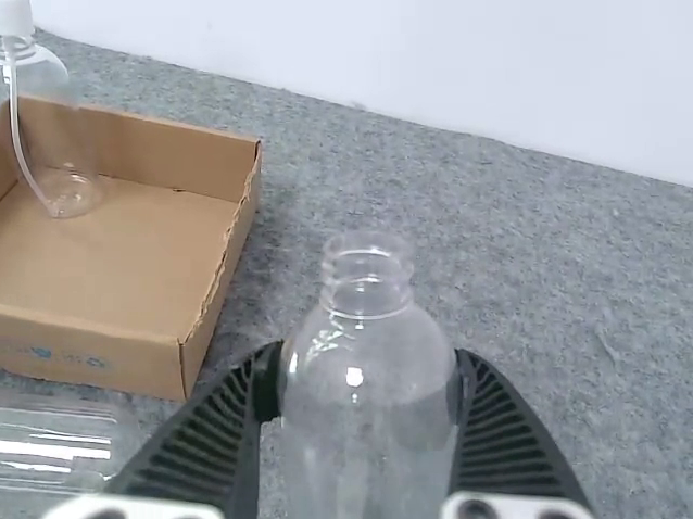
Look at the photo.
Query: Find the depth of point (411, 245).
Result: That's 12.4 inches.
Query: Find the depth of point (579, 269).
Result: That's 12.7 inches.
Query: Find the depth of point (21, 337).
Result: That's 8.1 inches.
